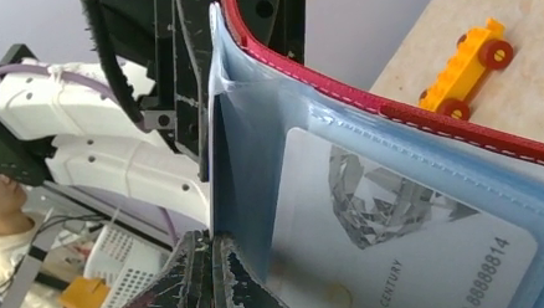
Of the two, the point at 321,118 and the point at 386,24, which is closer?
the point at 321,118

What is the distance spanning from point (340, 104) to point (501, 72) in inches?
17.51

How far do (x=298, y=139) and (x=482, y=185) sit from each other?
41 millimetres

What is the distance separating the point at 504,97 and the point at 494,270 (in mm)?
417

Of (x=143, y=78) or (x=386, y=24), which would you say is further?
(x=386, y=24)

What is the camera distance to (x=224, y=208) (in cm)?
14.1

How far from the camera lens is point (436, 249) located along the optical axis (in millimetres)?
116

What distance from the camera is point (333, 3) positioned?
0.774 m

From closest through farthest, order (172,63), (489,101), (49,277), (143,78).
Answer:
(172,63), (143,78), (489,101), (49,277)

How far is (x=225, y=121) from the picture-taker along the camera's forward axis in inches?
5.44

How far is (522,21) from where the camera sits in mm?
523

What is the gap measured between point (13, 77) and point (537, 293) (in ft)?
1.561

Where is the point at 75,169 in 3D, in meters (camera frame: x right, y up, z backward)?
(-0.197, -0.015, -0.521)

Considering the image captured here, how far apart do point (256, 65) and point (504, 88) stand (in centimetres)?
42.4

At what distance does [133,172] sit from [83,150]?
0.054 meters

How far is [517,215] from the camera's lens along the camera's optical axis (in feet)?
0.353

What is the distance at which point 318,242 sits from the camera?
0.429 ft

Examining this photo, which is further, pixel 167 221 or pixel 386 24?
pixel 167 221

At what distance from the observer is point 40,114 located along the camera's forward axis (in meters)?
0.455

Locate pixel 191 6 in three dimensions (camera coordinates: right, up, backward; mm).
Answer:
(-35, 63, -228)

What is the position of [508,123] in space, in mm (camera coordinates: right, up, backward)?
(197, 25, -469)

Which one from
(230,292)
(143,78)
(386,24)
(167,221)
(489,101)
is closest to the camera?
(230,292)

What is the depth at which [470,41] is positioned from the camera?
52.8cm
